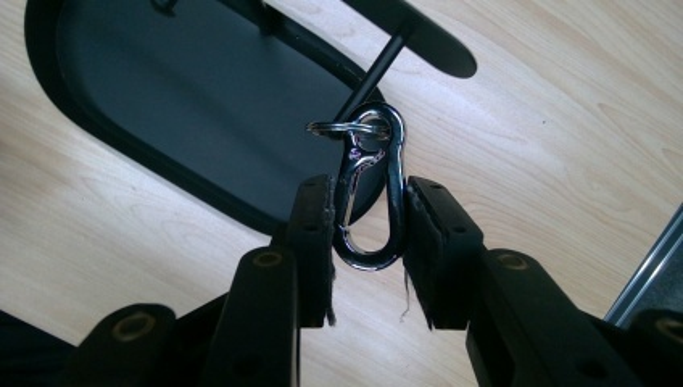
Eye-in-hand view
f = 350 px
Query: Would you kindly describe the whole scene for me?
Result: A black two-jawed gripper is holding a shiny metal carabiner with a small ring attached. Beneath it is a pale surface with a wood-grain pattern. A black tray-like object with a rounded end and a thin bar attached lies on that surface.
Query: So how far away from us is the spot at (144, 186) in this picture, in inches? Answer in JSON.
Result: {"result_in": 11.8}
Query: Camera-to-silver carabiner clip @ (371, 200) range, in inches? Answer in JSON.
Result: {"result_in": 12.1}
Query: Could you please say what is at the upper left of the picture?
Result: It is a black, shallow, tray-like object with a raised rim and a rounded end.
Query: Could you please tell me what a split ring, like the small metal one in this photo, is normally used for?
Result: Holding keys or attaching small items.
